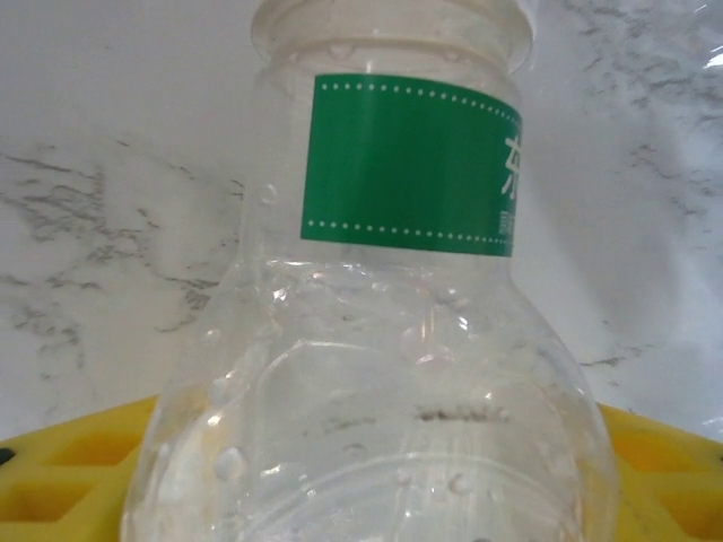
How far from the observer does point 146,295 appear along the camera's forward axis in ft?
0.33

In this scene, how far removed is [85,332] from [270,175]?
2.22 inches

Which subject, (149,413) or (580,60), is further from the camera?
(580,60)

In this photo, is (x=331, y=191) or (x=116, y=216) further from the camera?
(x=116, y=216)

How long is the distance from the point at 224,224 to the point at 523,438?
0.07m

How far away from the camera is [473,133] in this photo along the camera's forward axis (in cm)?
7.6

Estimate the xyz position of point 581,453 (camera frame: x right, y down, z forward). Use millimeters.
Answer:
(32, 27, 63)

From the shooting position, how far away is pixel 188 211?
0.10 m

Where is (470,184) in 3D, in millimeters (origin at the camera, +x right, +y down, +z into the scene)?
(19, -15, 76)

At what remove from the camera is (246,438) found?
59 mm

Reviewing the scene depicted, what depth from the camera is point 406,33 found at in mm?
81

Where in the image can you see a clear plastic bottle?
[384,373]

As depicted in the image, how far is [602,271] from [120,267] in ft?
0.39

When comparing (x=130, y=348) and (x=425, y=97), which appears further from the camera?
(x=130, y=348)

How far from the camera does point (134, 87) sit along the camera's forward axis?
96 millimetres

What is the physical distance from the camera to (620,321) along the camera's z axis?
0.12 metres

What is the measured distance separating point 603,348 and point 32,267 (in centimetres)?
14.0

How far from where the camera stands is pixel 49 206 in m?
0.10
